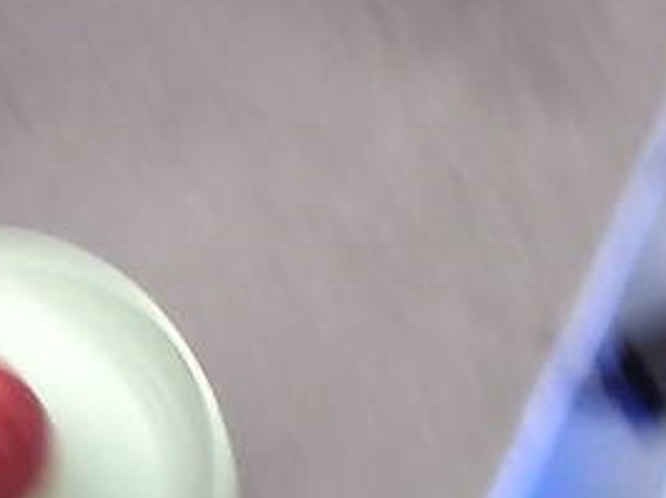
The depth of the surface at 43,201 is 48.1cm.
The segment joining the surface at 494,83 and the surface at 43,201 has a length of 19.7cm.
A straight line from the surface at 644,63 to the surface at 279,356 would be 19.8cm long.
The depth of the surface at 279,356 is 44.9cm.
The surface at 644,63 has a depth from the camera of 50.7cm.
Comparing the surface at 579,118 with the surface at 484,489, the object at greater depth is the surface at 579,118.
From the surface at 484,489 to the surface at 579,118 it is 16.4cm.
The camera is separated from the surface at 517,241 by 47.1cm.
